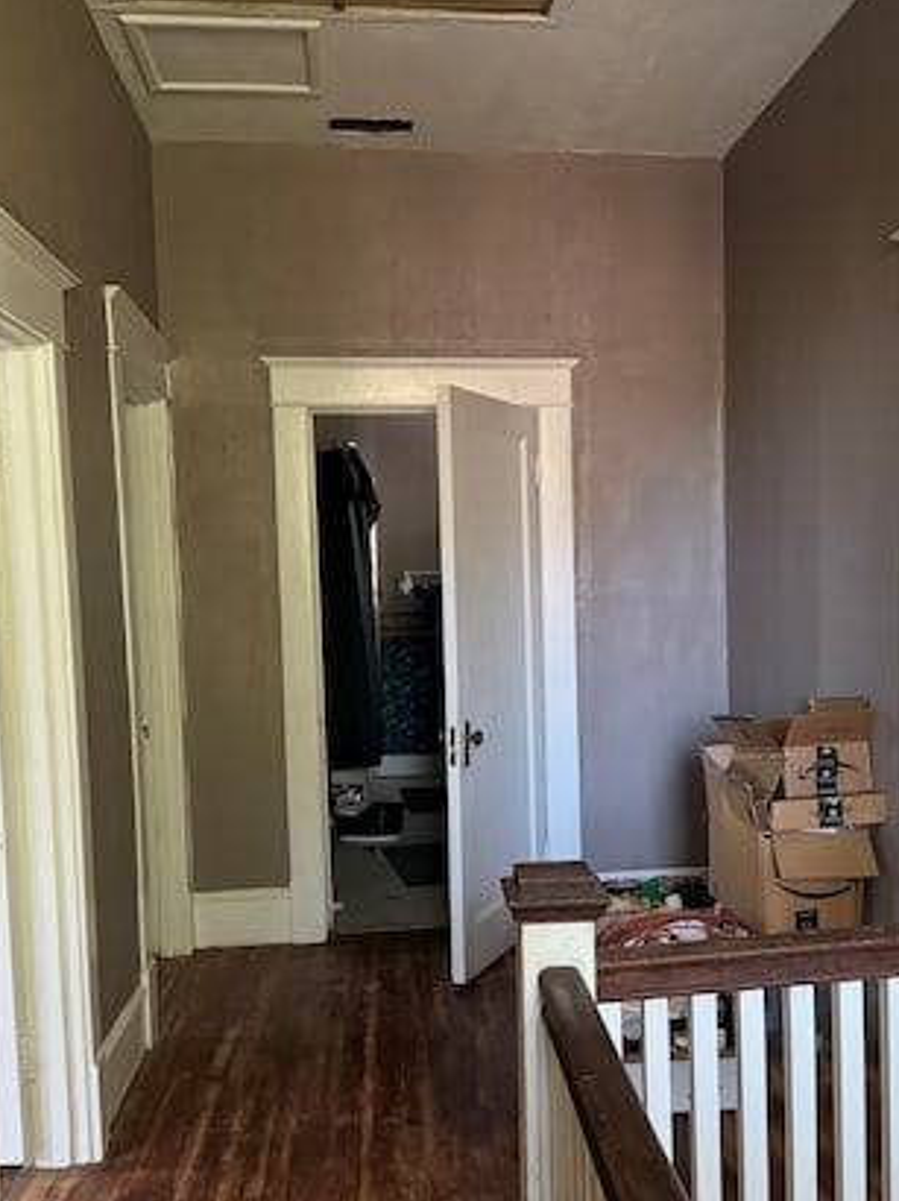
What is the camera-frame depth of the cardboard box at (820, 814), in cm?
308.4
